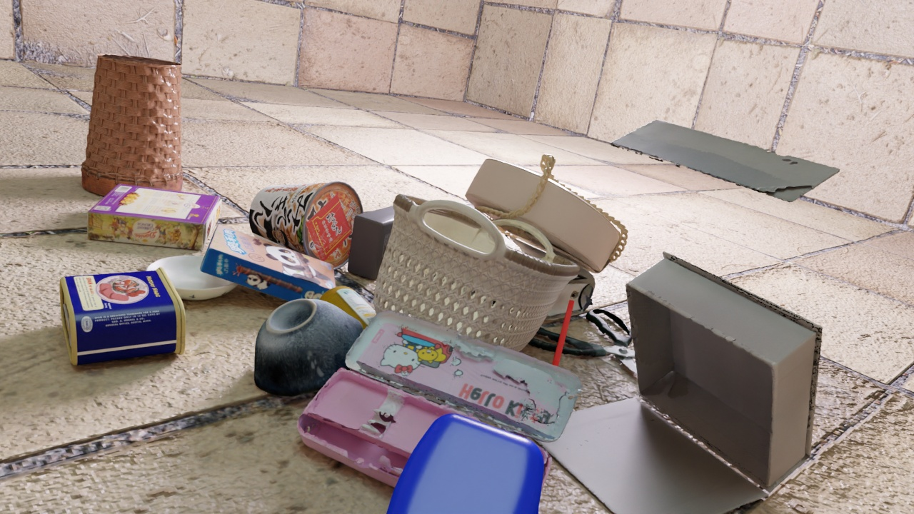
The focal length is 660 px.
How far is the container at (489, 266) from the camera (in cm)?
70.5
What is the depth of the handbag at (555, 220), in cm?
93.6
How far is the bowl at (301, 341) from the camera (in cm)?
61.4
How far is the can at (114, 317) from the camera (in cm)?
62.9
